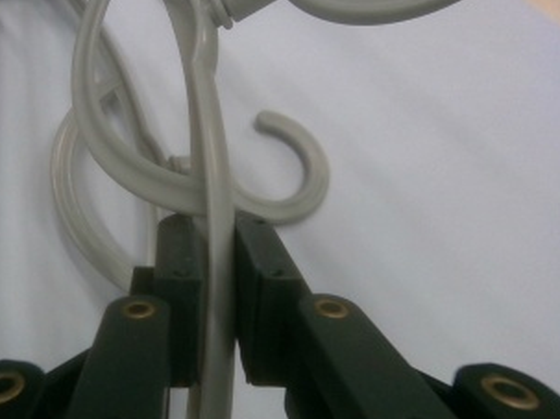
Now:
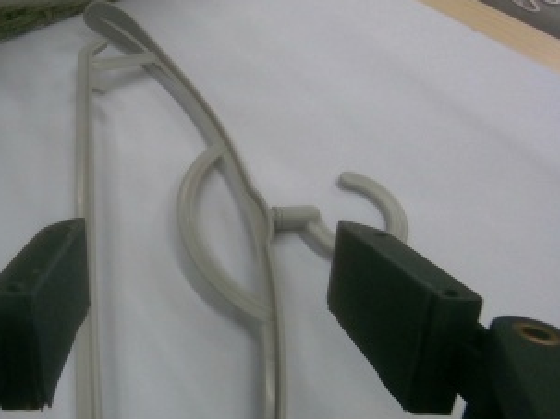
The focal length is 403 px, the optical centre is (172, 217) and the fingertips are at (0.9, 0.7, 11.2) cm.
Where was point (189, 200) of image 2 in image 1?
[70, 149]
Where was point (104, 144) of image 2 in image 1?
out of view
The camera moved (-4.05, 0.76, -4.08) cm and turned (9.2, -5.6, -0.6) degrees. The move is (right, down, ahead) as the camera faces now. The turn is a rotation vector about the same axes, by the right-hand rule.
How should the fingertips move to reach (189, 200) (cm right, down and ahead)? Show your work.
In image 1: (70, 149)
Lens distortion: small
With the camera's turn undone = (70, 149) rotated by (-9.2, 5.6, 0.6) degrees = (113, 214)
Parallax in x = 113 - 189 = -76 px
Pixels from centre = 113 - 172 = -59 px
Depth = (focal length * move right - pixels from centre * move ahead) / parallax = (403 * (-4.05) - (-59) * (-4.08)) / (-76) = (-1632.15 - 240.72) / (-76) = -1872.87 / (-76) = 24.6 cm
Right of the camera = (x - centre x) * depth / focal length = (189 - 172) * 24.6 / 403 = 1.0 cm
Down from the camera = (y - centre y) * depth / focal length = (200 - 217) * 24.6 / 403 = -1.0 cm
From the fingertips = (right, down, depth) - fingertips = (1.0, -1.0, 24.6) - (0.9, 0.7, 11.2) = (0.1, -1.7, 13.4) cm
Between the fingers? no
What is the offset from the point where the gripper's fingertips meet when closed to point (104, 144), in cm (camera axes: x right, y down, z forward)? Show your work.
In image 1: out of view, so can't triangulate
Depth: about 27.3 cm
Right of the camera = (x - centre x) * depth / focal length = (104 - 172) * 27.3 / 403 = -4.6 cm
Down from the camera = (y - centre y) * depth / focal length = (144 - 217) * 27.3 / 403 = -4.9 cm
From the fingertips = (right, down, depth) - fingertips = (-4.6, -4.9, 27.3) - (0.9, 0.7, 11.2) = (-5.5, -5.6, 16.1) cm
Between the fingers? no
